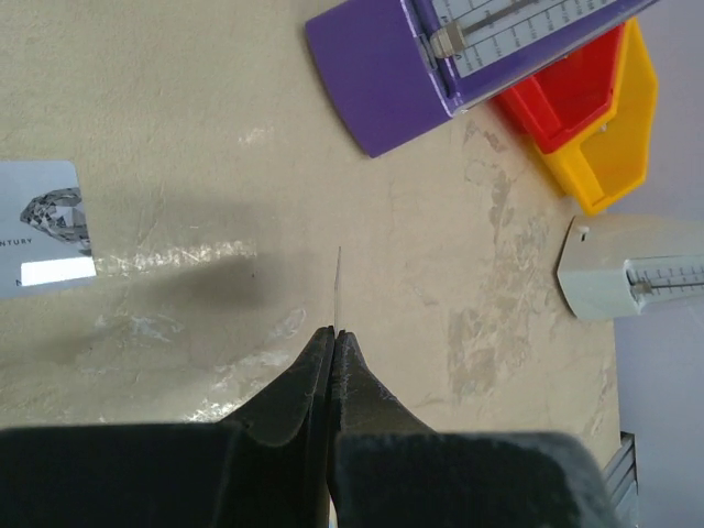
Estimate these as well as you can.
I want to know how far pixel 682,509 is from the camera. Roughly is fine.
62 cm
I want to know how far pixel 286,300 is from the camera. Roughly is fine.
25 cm
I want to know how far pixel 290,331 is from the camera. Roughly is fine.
26 cm
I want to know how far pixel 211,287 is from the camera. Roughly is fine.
22 cm
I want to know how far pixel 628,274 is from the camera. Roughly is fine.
45 cm
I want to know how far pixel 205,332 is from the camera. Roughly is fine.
22 cm
